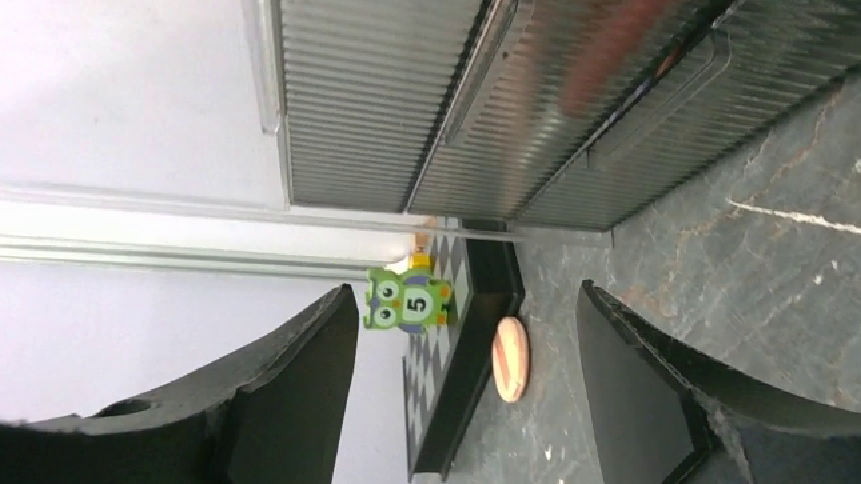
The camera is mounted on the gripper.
### What's the distance between the gripper's fingertips and the chessboard @ column 477, row 264? (Unit: mm)
280 mm.

